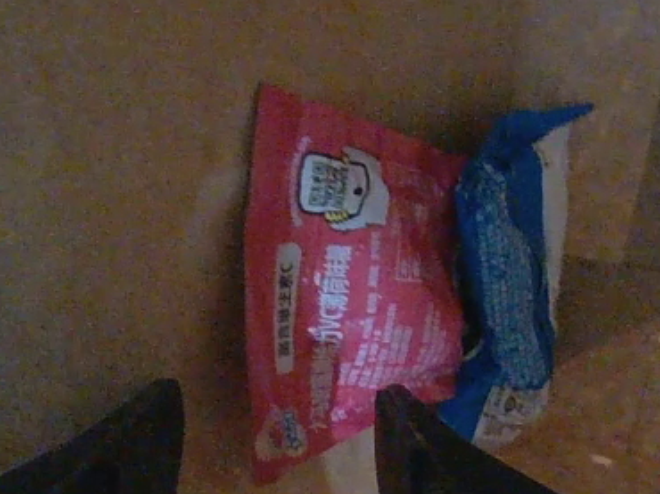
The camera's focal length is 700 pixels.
(1) I want to know how far point 305,107 is from point 528,63. Use millimeters. Just the number.
Solution: 99
(2) Camera distance of point 528,63? Use millimeters. Just the number.
Solution: 226
(3) Is it more than 200 millimetres from the camera to point 34,225? True or false?
Solution: false
(4) which is nearer, point 231,25 or point 651,141
Solution: point 231,25
(5) Next, the distance between point 404,38 and point 231,25. Use millimeters. Just the number.
Solution: 58
(6) What's the distance from my viewpoint to point 305,107? Use millimeters. Just the number.
Solution: 159
(7) What depth would a depth sensor at the camera report for point 366,154? Use millimeters. Just the number.
Solution: 178
